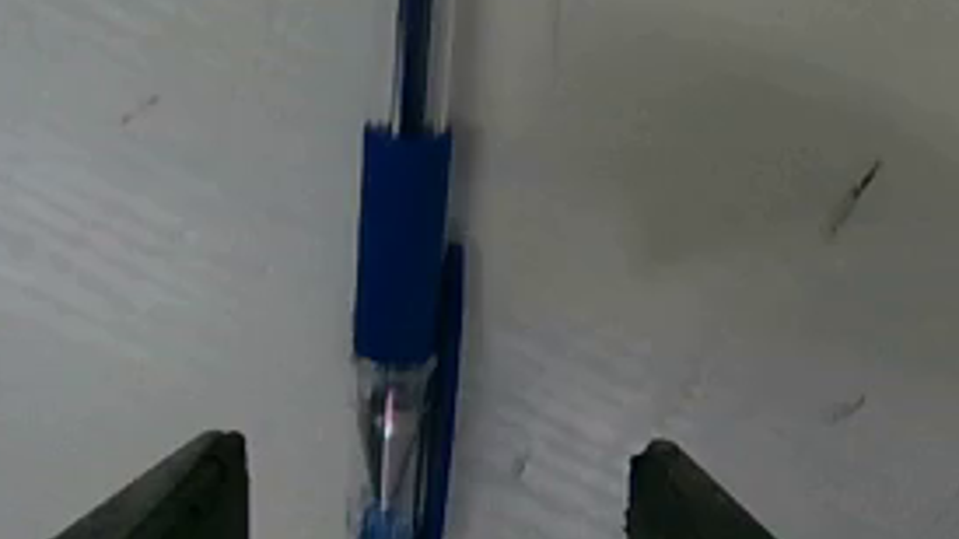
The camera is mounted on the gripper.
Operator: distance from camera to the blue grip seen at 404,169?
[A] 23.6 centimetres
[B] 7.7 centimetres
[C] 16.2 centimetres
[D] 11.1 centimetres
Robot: C
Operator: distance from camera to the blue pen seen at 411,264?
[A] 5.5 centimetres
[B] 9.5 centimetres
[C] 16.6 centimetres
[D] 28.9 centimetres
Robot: C
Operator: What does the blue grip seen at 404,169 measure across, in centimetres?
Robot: 1.0 centimetres
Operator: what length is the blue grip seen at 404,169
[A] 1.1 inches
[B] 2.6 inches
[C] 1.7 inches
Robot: A
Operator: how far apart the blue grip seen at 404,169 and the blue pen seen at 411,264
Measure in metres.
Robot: 0.012 metres
